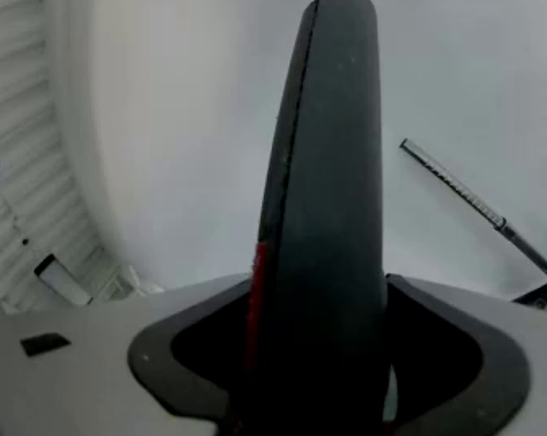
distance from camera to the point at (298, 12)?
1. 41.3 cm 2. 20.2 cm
1.
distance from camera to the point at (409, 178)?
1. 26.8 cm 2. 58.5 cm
2.
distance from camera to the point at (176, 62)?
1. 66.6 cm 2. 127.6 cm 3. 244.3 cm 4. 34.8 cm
1.
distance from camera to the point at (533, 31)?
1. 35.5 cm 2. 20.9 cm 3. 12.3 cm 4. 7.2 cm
2.
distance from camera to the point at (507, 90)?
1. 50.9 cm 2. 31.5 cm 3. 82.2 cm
2.
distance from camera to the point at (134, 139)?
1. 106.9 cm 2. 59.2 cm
1.
